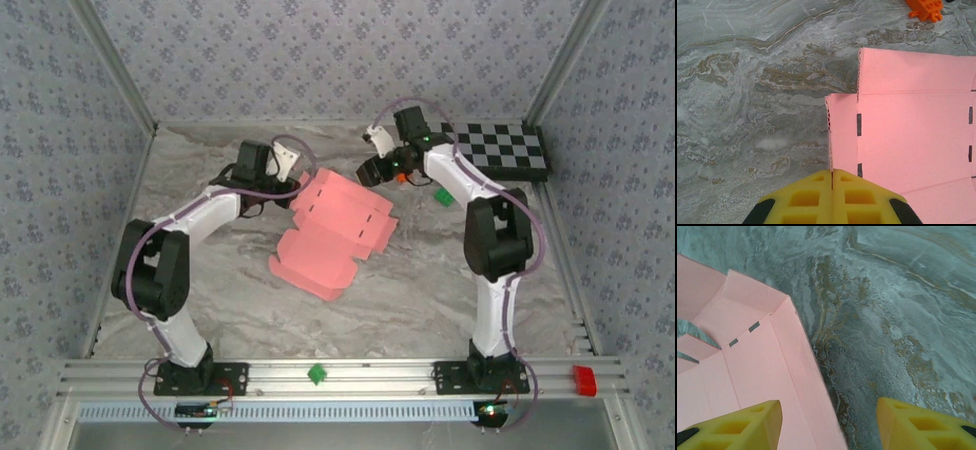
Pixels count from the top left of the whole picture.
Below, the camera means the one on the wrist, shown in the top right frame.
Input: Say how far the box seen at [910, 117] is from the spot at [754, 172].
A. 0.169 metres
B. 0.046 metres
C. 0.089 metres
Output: A.
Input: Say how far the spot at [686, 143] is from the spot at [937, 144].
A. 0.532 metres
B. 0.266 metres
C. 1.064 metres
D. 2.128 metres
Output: B.
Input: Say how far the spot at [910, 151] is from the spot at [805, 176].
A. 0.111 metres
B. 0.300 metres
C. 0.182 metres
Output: A.
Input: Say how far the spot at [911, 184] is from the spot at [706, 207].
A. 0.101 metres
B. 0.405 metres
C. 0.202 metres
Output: C.
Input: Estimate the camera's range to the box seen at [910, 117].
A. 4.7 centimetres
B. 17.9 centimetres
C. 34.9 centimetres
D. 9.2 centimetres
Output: B.
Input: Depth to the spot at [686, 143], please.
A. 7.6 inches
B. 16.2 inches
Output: A.
